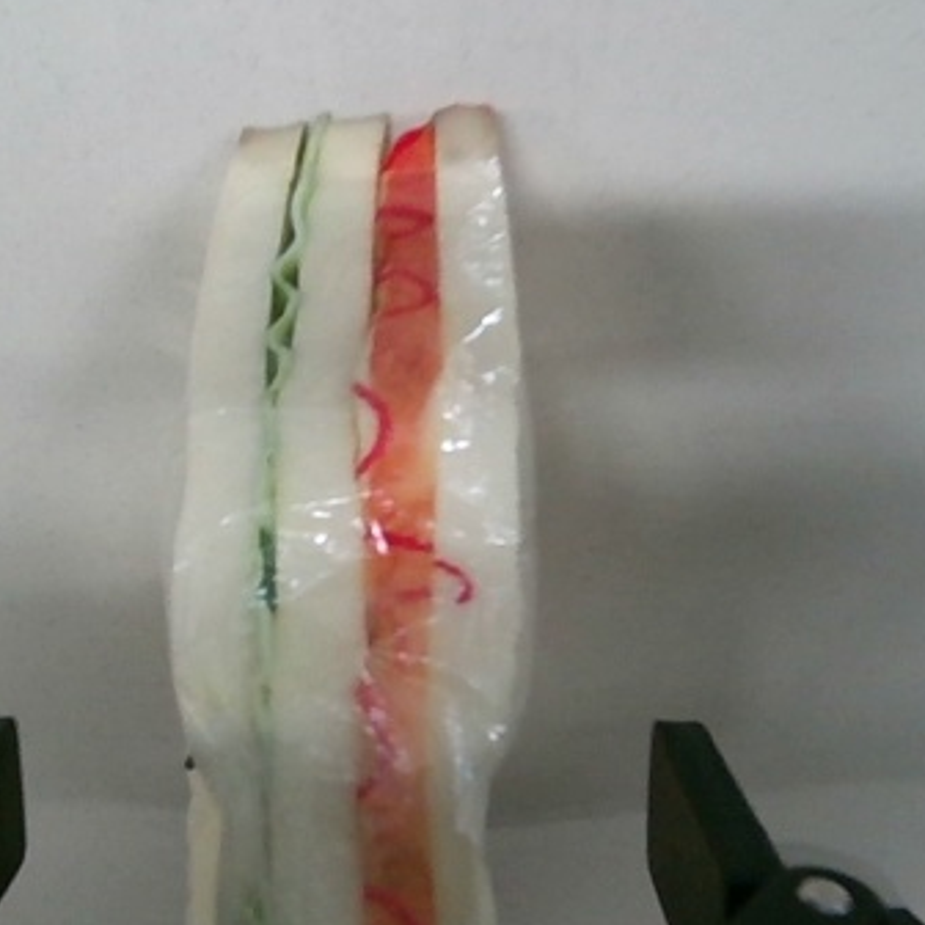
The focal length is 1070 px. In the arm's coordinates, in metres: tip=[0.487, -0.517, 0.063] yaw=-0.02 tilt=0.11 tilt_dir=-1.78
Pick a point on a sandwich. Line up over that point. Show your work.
Sandwich: at (353, 546)
Spot straight below the gripper: (343, 736)
Error right in the picture ≈ 0.003 m
Error up in the picture ≈ 0.036 m
Picture right, in the arm's axes = (cos(yaw), sin(yaw)) = (cos(-0.02), sin(-0.02)) = (1.000, -0.020)
Picture up, in the arm's axes = (-sin(yaw), cos(yaw)) = (0.020, 1.000)
Move = error right · picture right + error up · picture up = 0.003 · (1.000, -0.020) + 0.036 · (0.020, 1.000) = (0.004, 0.036) m
Target = tip + move = (0.487, -0.517) + (0.004, 0.036) = (0.491, -0.481) m
Distance to move = √(0.004² + 0.036²) = 0.036 m
Lined up already (within 0.02 m)? 0.036 ≥ 0.02, so no
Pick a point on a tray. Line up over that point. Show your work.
Tray: at (912, 268)
Spot straight below the gripper: (343, 736)
Error right in the picture ≈ 0.103 m
Error up in the picture ≈ 0.062 m
Picture right, in the arm's axes = (cos(yaw), sin(yaw)) = (cos(-0.02), sin(-0.02)) = (1.000, -0.020)
Picture up, in the arm's axes = (-sin(yaw), cos(yaw)) = (0.020, 1.000)
Move = error right · picture right + error up · picture up = 0.103 · (1.000, -0.020) + 0.062 · (0.020, 1.000) = (0.104, 0.060) m
Target = tip + move = (0.487, -0.517) + (0.104, 0.060) = (0.591, -0.457) m
Distance to move = √(0.104² + 0.060²) = 0.120 m
Lined up already (within 0.02 m)? 0.120 ≥ 0.02, so no
